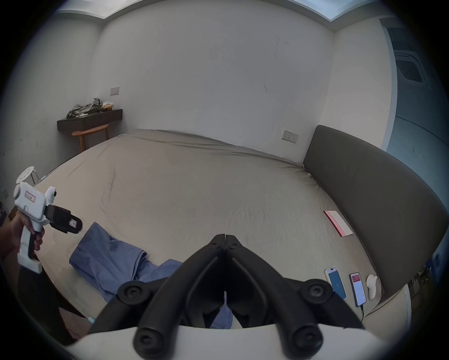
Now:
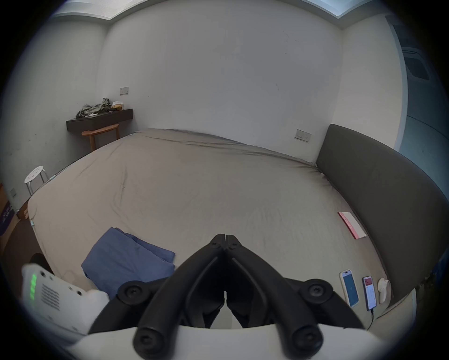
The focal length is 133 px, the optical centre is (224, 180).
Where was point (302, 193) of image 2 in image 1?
[287, 192]
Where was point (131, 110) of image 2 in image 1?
[121, 111]
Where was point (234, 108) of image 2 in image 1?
[222, 109]
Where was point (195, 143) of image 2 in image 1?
[183, 144]
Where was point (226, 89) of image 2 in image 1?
[215, 90]
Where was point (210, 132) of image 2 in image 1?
[198, 132]
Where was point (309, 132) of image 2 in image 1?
[296, 133]
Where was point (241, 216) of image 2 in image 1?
[225, 215]
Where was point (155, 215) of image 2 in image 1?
[141, 214]
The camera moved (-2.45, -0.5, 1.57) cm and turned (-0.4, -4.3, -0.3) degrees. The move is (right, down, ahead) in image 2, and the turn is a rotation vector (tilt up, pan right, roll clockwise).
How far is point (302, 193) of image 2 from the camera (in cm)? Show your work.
In image 1: (287, 192)
Lens distortion: too large to triangulate
Estimated depth ≈ 71.0 cm
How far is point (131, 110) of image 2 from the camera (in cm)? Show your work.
In image 1: (121, 111)
Lens distortion: too large to triangulate
Estimated depth ≈ 126.2 cm
